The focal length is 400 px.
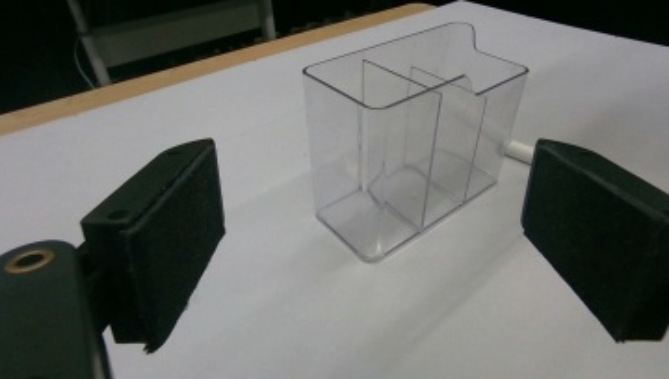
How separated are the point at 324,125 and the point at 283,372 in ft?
0.404

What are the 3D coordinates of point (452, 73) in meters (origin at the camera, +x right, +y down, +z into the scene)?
(0.084, -0.083, 0.283)

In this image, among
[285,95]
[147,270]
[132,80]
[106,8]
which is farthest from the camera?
[106,8]

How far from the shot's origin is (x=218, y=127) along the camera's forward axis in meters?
0.371

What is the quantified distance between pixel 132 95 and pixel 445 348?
0.438 meters

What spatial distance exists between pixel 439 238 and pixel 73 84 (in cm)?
173.7

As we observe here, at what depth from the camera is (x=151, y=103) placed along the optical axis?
0.410 metres

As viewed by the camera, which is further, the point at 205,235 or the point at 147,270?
the point at 205,235

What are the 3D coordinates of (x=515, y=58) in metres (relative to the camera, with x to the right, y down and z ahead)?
(0.222, -0.161, 0.482)

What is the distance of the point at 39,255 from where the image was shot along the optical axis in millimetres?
68

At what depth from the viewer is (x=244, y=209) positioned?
0.282 meters

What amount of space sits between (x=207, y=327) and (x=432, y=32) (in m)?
0.219

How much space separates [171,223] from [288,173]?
0.233 m

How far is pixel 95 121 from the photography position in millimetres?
384

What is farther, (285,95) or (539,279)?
(285,95)

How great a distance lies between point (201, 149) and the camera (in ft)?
0.312

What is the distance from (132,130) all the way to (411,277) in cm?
28.8

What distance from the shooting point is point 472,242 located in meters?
0.248

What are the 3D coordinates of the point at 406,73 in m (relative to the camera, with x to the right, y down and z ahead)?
(0.047, -0.076, 0.258)

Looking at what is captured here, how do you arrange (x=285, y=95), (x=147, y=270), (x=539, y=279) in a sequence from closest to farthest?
(x=147, y=270) < (x=539, y=279) < (x=285, y=95)

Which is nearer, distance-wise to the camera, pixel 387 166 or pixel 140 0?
pixel 387 166

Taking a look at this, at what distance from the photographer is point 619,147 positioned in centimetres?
32.4

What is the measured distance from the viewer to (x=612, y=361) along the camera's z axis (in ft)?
0.606
